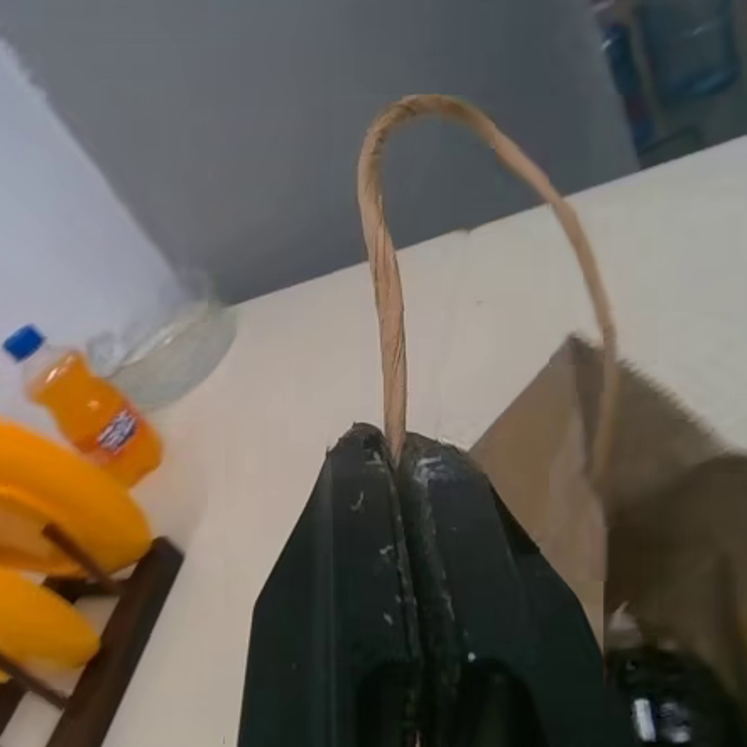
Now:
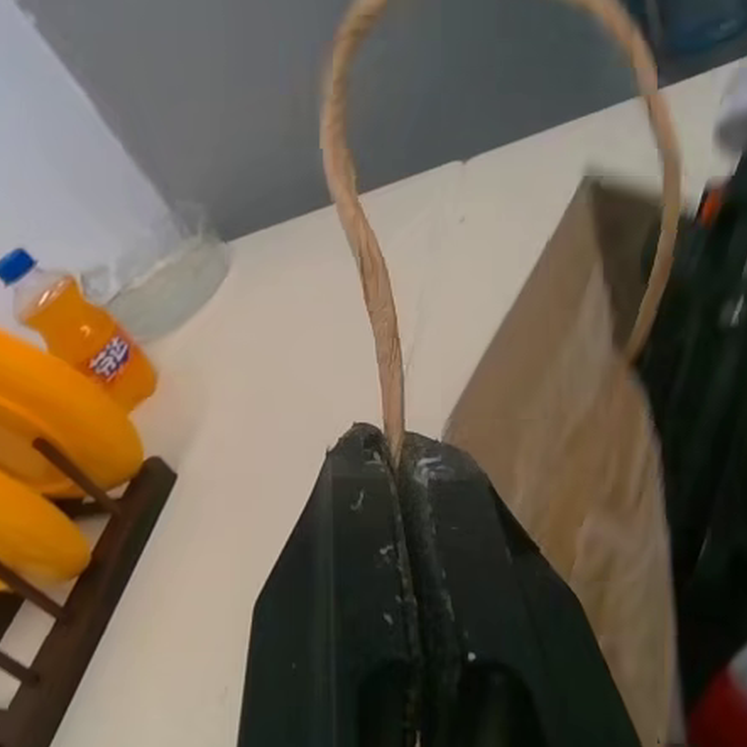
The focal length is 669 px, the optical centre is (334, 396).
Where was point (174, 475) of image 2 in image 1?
[181, 556]
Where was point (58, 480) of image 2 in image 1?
[65, 564]
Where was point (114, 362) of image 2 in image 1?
[120, 436]
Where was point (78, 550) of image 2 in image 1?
[82, 638]
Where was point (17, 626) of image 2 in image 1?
[19, 720]
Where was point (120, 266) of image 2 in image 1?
[125, 331]
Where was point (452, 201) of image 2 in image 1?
[455, 273]
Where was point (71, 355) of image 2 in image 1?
[79, 430]
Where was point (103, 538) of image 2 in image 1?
[111, 622]
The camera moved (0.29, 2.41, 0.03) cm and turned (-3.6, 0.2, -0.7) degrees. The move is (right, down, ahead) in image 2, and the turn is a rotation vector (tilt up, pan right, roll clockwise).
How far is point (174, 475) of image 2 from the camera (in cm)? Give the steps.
Match in image 1: (181, 556)
Lens distortion: small
Corrected for the turn = (181, 556) rotated by (3.6, -0.2, 0.7) degrees = (179, 510)
Shift in y = 510 − 475 = 35 px
Pixels from centre = 510 − 396 = 114 px
Depth = (focal length × move down − pixels from centre × move ahead) / shift = (669 × 2.41 − 114 × 0.03) / 35 = (1612.29 − 3.42) / 35 = 1608.87 / 35 = 46.0 cm
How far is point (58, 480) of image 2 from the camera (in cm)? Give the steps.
Match in image 1: (65, 564)
Lens distortion: small
Corrected for the turn = (65, 564) rotated by (3.6, -0.2, 0.7) degrees = (64, 517)
Shift in y = 517 − 480 = 37 px
Pixels from centre = 517 − 396 = 121 px
Depth = (focal length × move down − pixels from centre × move ahead) / shift = (669 × 2.41 − 121 × 0.03) / 37 = (1612.29 − 3.63) / 37 = 1608.66 / 37 = 43.5 cm
